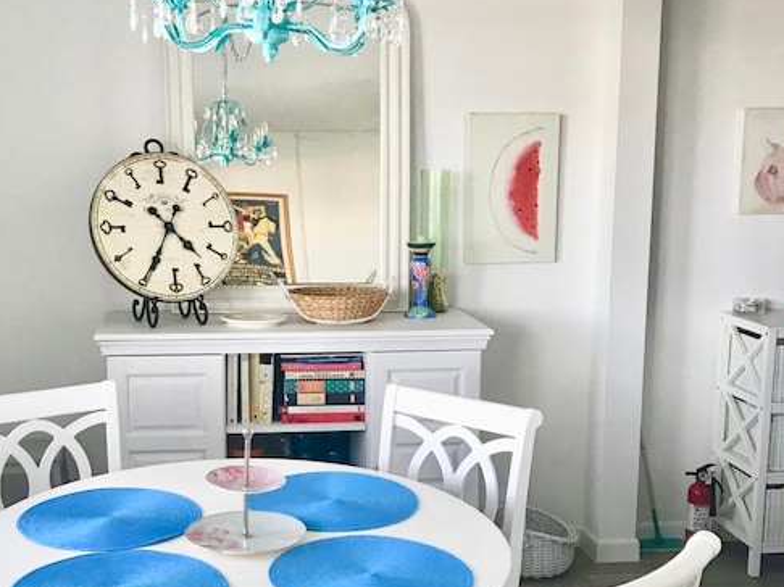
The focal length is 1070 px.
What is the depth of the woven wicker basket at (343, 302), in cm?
349.9
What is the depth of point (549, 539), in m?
3.721
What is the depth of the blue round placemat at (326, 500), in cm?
232.2
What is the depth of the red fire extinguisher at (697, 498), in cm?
397.3
